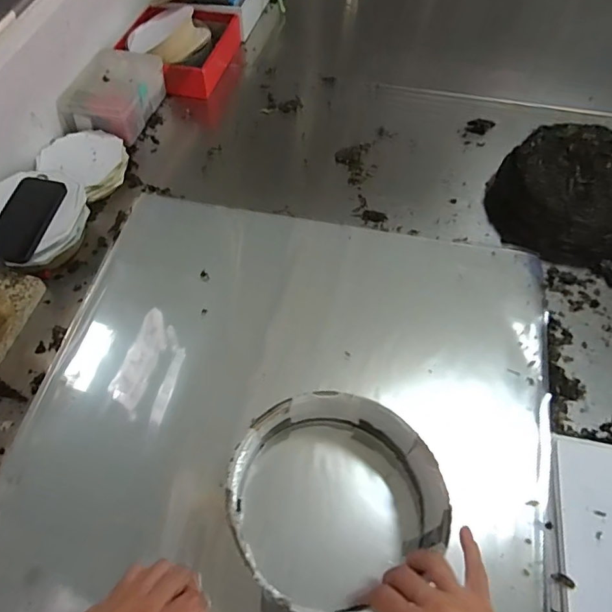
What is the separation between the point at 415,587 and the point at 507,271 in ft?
1.517

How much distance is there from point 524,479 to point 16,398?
622 millimetres

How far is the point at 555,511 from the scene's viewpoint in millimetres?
517

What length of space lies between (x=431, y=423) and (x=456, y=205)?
37.5 cm

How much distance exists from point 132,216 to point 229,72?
448 mm

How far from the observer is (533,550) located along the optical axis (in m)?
0.500

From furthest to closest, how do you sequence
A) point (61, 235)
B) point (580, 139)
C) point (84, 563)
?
1. point (580, 139)
2. point (61, 235)
3. point (84, 563)

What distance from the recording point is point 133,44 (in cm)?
93.7

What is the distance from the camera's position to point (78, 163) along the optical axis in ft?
2.508

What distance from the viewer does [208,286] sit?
65.2 cm

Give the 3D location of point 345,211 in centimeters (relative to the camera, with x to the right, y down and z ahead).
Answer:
(5.8, -15.0, 76.3)

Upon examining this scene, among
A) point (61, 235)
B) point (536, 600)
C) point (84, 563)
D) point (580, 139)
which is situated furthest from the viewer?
point (580, 139)

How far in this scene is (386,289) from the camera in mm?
653

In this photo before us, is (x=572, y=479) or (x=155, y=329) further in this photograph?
(x=155, y=329)

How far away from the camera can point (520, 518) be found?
0.519 meters

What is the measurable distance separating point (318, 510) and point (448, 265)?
0.384m

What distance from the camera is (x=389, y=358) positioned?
0.612 meters

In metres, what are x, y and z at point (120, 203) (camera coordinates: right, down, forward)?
(-0.310, -0.168, 0.748)

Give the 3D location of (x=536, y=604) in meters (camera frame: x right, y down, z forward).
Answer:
(0.226, 0.299, 0.476)

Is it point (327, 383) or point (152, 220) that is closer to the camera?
point (327, 383)

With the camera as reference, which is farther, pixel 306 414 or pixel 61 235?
pixel 61 235

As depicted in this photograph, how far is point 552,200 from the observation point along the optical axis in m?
0.698
